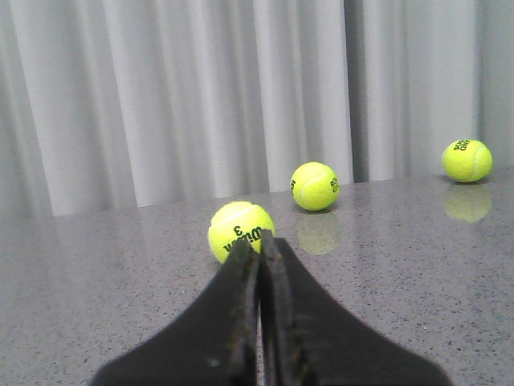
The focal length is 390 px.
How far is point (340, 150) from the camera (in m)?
0.669
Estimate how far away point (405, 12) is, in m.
0.643
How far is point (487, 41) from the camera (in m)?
0.656
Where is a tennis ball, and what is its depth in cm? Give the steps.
Location: (467, 158)
Edges: (467, 139), (467, 182)
Apparent size = 182 - 139 = 43 px
True size ≈ 6.4 cm
Depth = focal length * true size / apparent size = 390 * 6.4 / 43 = 58.0 cm
